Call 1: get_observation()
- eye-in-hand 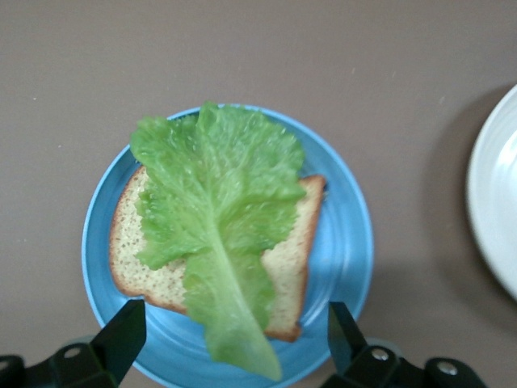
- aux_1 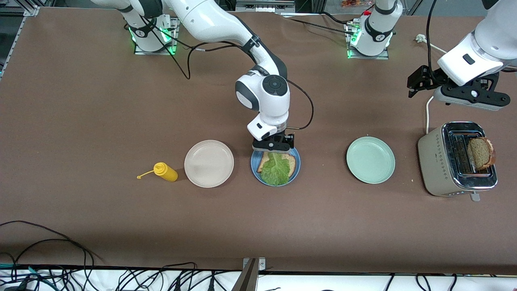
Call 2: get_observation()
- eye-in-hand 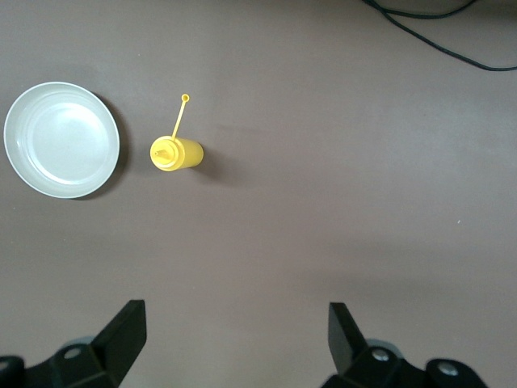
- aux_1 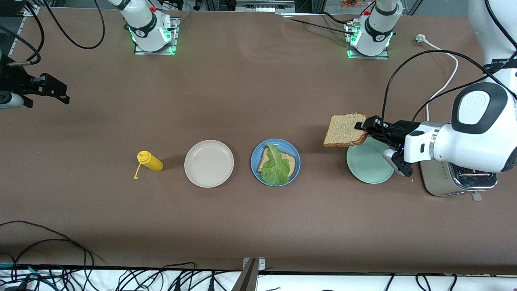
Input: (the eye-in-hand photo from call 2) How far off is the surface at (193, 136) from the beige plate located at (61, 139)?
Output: 23.7 centimetres.
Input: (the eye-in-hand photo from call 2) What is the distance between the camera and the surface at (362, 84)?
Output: 54.4 centimetres.
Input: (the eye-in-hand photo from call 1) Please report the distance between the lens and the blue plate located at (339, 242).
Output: 22.6 centimetres.
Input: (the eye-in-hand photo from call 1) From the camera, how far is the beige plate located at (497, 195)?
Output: 21.8 centimetres.
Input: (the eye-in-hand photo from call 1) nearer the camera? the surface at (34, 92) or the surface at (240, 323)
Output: The surface at (240, 323).
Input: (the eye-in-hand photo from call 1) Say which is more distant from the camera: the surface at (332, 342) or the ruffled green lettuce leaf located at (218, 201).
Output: The ruffled green lettuce leaf located at (218, 201).
